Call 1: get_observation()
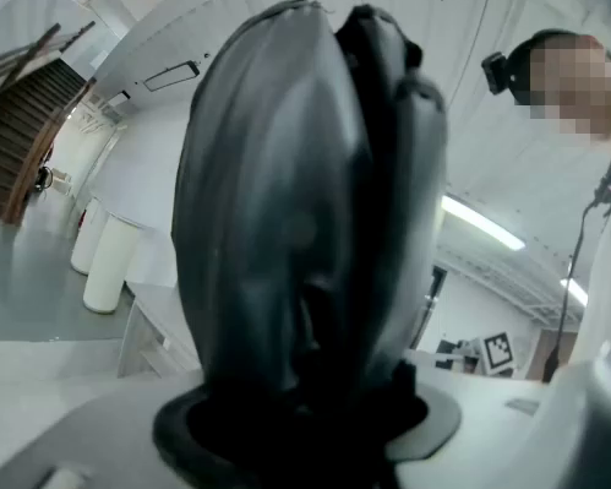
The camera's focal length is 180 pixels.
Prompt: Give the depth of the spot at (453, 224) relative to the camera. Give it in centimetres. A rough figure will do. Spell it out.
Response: Two hundred thirty centimetres

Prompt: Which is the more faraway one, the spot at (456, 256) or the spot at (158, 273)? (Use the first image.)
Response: The spot at (456, 256)

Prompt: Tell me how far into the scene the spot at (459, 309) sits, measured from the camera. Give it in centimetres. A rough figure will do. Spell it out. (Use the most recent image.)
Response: Two hundred ninety centimetres

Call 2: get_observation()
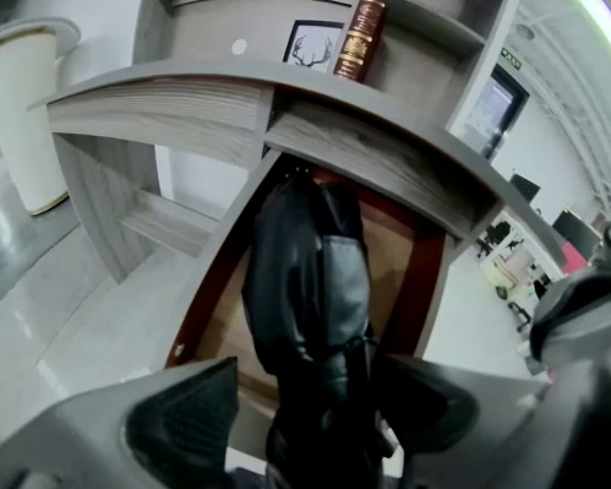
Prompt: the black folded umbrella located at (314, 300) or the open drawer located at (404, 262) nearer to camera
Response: The black folded umbrella

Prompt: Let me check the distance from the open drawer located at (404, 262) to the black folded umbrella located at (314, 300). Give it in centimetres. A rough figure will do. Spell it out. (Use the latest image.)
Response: Seventeen centimetres

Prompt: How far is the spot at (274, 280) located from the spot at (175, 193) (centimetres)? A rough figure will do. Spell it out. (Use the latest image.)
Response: Eighty-five centimetres

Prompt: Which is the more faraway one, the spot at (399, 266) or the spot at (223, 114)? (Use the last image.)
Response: The spot at (399, 266)

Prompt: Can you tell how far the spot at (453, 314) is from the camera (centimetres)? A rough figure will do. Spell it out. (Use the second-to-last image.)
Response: Two hundred ninety centimetres

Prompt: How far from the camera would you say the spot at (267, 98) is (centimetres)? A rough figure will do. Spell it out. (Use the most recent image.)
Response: Thirteen centimetres

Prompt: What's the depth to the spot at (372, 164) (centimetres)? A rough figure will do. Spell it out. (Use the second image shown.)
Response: Fifteen centimetres

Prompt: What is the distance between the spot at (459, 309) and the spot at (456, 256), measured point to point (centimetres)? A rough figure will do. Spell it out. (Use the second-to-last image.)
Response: One hundred five centimetres

